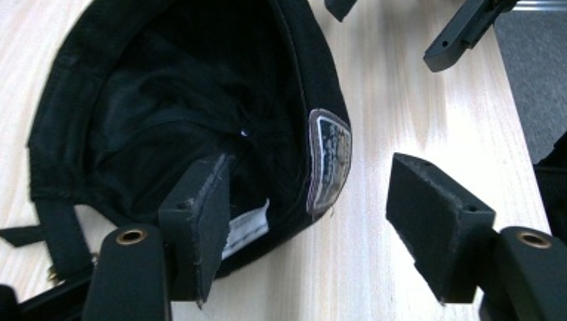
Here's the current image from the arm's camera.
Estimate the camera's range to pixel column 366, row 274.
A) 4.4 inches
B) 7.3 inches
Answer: B
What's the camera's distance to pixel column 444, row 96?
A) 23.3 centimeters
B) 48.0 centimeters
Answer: A
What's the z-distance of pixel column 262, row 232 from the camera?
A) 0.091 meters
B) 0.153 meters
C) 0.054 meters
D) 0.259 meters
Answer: B
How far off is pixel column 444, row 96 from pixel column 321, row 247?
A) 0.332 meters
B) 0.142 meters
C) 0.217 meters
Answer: B
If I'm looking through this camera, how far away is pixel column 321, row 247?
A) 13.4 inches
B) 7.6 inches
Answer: B
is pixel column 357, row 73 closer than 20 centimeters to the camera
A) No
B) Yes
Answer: A
